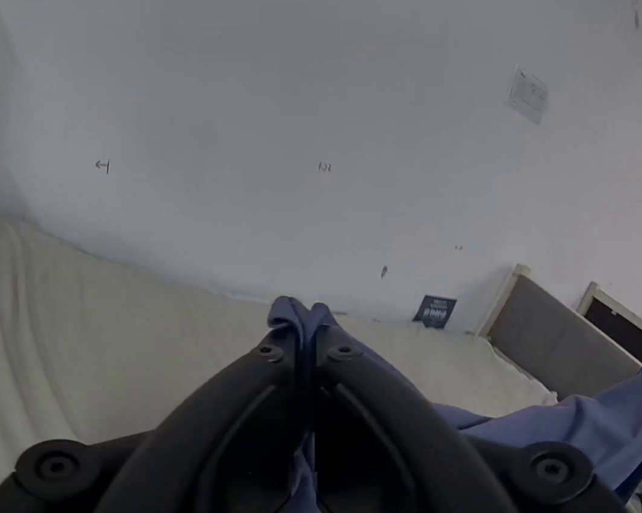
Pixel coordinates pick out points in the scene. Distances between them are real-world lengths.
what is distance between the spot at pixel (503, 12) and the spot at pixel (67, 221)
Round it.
Approximately 1.64 meters.
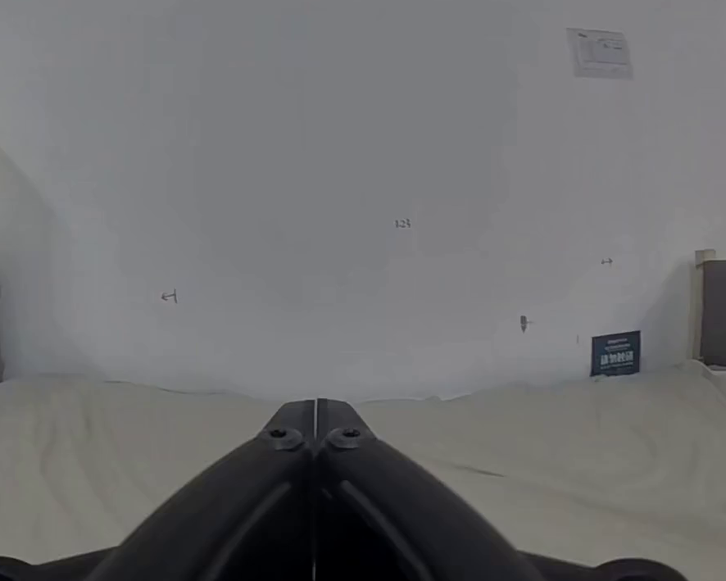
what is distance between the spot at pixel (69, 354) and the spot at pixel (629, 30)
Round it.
Approximately 2.05 meters.
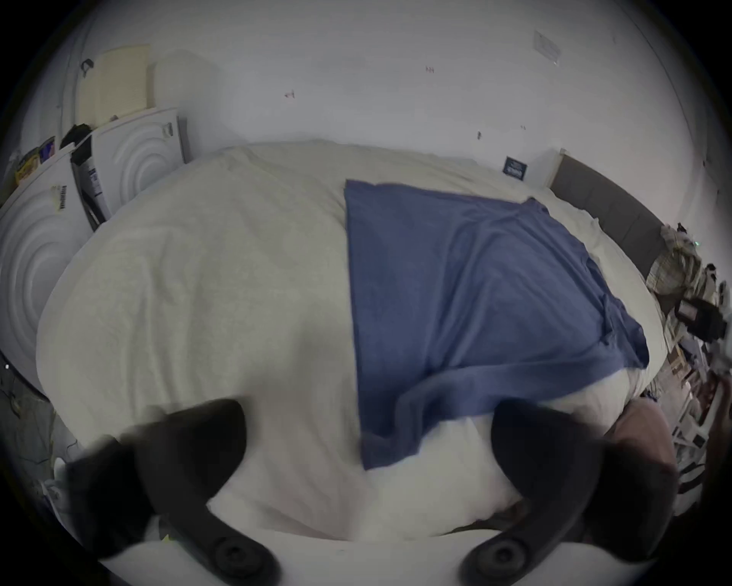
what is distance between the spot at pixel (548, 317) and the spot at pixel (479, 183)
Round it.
Approximately 0.54 meters.
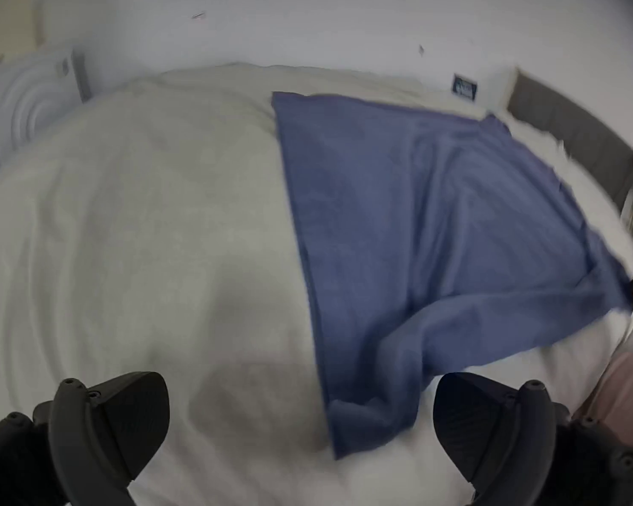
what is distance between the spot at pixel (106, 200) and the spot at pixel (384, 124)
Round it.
Approximately 0.32 meters.
